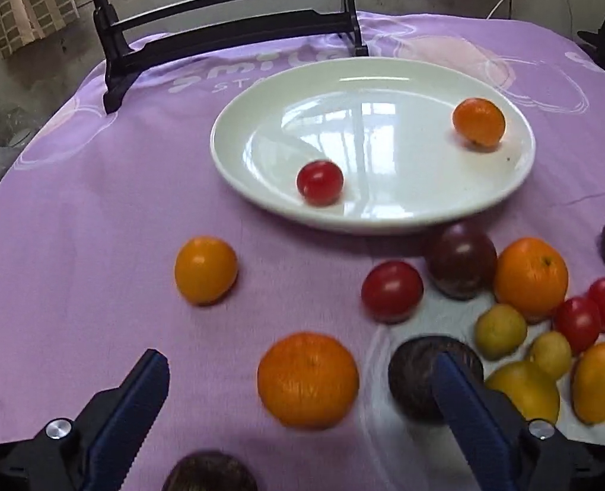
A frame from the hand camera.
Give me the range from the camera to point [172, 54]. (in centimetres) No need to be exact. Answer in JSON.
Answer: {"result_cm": 45}
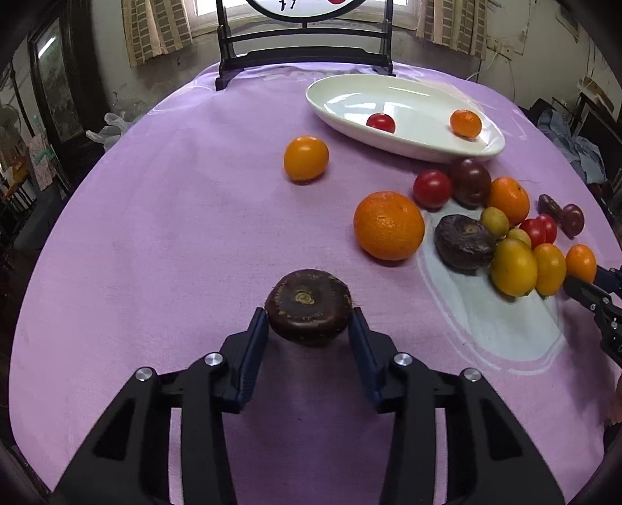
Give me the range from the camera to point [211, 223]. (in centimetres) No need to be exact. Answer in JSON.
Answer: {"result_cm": 17}
